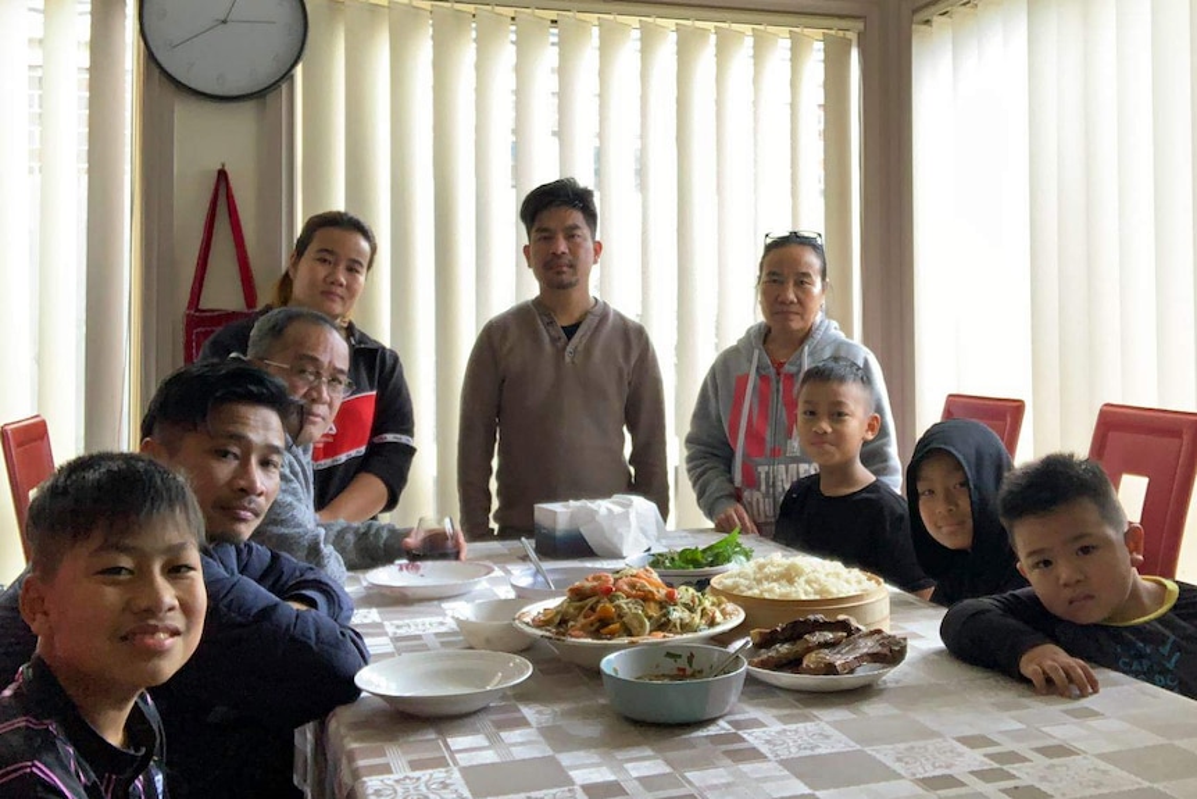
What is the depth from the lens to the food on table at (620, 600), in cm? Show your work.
Edge pixels: (539, 611), (739, 611)
Physical size across the line of sight ≈ 27.5 cm
Apparent size = 739 - 539 = 200 px
Focal length ≈ 1020 px
Depth = focal length · physical size / apparent size = 1020 · 27.5 / 200 = 140.2 cm
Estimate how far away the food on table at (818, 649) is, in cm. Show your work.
Edge pixels: (750, 642), (907, 649)
Physical size across the line of sight ≈ 20.1 cm
Apparent size = √((907 - 750)² + (649 - 642)²) = 157 px
Depth = focal length · physical size / apparent size = 1020 · 20.1 / 157 = 130.6 cm
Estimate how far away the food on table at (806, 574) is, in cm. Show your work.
Edge pixels: (714, 577), (882, 585)
Physical size across the line of sight ≈ 25.5 cm
Apparent size = √((882 - 714)² + (585 - 577)²) = 168 px
Depth = focal length · physical size / apparent size = 1020 · 25.5 / 168 = 154.8 cm
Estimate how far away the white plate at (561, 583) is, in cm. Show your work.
Edge pixels: (509, 576), (616, 569)
Physical size across the line of sight ≈ 19.0 cm
Apparent size = √((616 - 509)² + (576 - 569)²) = 107 px
Depth = focal length · physical size / apparent size = 1020 · 19.0 / 107 = 181.1 cm
